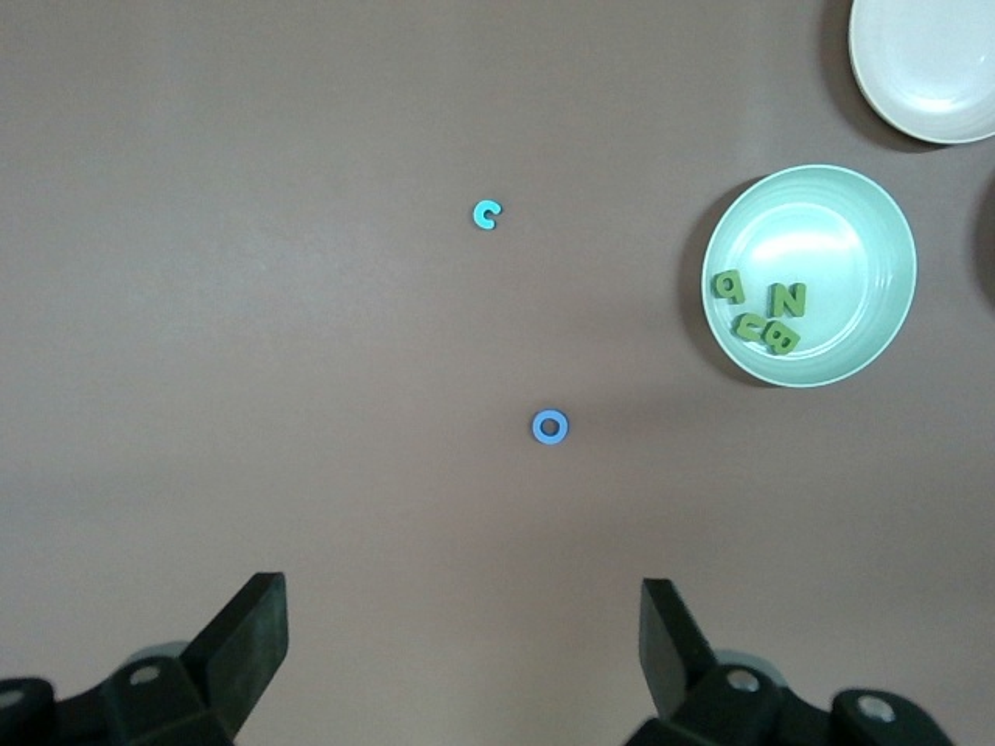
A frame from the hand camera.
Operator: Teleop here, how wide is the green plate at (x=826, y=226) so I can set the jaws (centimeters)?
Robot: 19.6 cm.
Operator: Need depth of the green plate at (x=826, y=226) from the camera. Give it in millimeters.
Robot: 550 mm.
